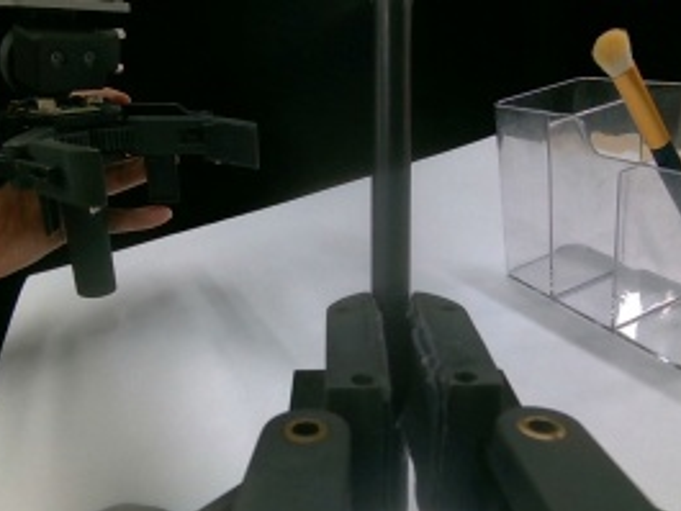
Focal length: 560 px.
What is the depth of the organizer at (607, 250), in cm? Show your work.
Actual size ~ 12.3 cm
Edge pixels: (654, 353), (670, 84)
Size in pixels = sqrt((670 - 654)**2 + (353 - 84)**2) = 269 px
Depth = focal length * actual size / size in pixels = 560 * 12.3 / 269 = 25.6 cm
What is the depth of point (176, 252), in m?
0.466
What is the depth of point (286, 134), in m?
0.967
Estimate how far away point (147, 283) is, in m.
0.424
